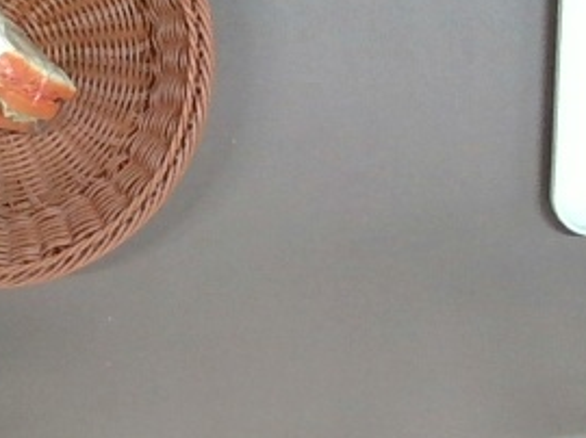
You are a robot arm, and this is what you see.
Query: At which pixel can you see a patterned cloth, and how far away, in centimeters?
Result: patterned cloth not visible
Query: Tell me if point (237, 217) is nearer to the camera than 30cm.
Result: no
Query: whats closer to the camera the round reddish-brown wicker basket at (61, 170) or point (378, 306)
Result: round reddish-brown wicker basket at (61, 170)
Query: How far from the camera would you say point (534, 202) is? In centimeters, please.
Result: 64.9
